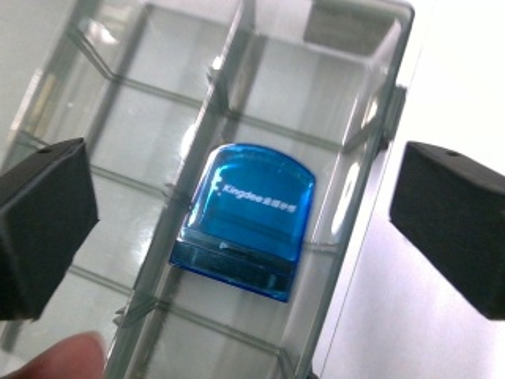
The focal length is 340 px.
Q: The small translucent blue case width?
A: Roughly 48 millimetres
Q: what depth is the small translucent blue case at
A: Roughly 142 millimetres
